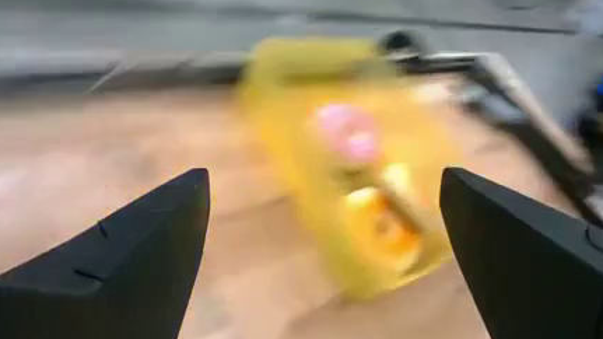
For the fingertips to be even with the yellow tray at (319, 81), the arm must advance 415 mm.
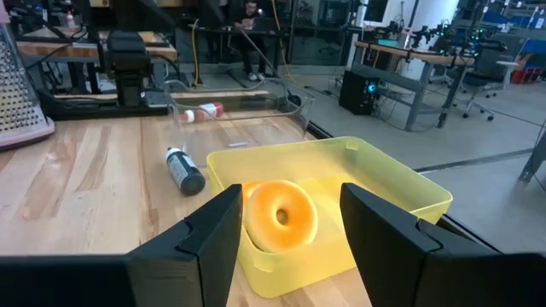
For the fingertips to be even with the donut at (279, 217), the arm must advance 162 mm.
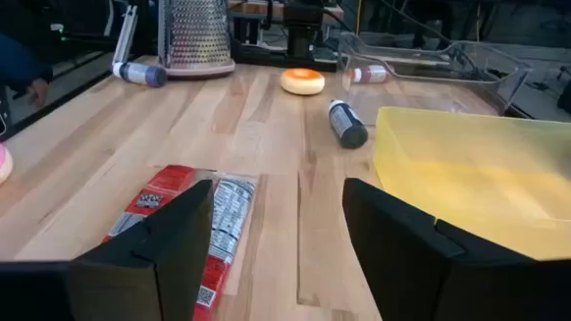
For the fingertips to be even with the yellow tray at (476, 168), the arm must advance 267 mm.
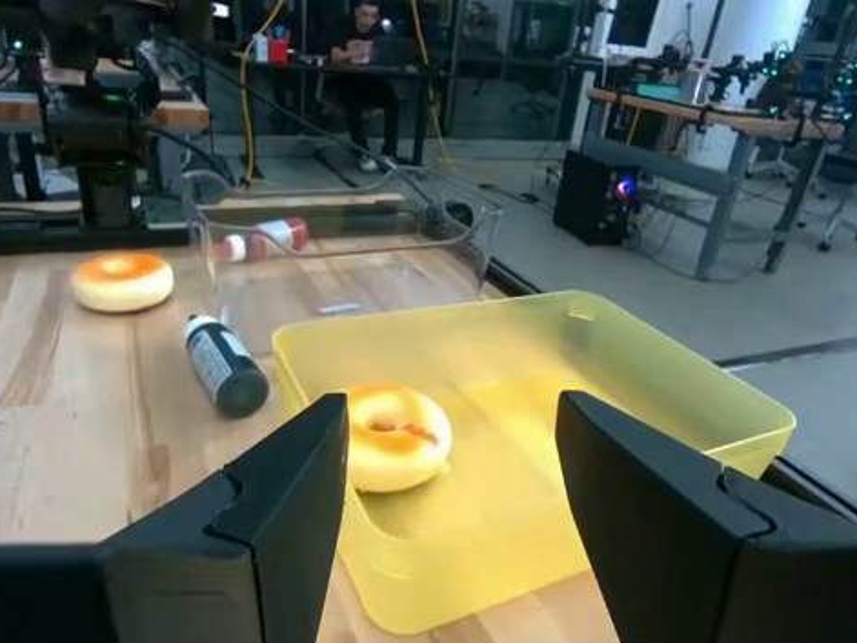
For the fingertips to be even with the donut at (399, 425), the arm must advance 218 mm.
